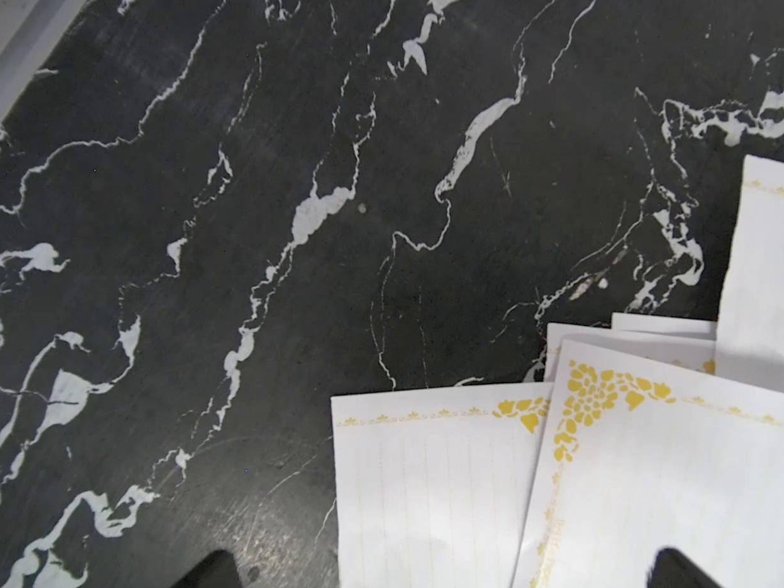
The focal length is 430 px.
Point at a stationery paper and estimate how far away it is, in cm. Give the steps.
Pixel: (436, 453)
Endpoints: (338, 558), (517, 552)
Span in pixels = √((517 - 338)² + (558 - 552)²) = 179 px
True span ≈ 6.6 cm
Depth = focal length · true span / span in pixels = 430 · 6.6 / 179 = 15.9 cm
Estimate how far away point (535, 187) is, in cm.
16.7
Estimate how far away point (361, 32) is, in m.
0.163
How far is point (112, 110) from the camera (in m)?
0.156
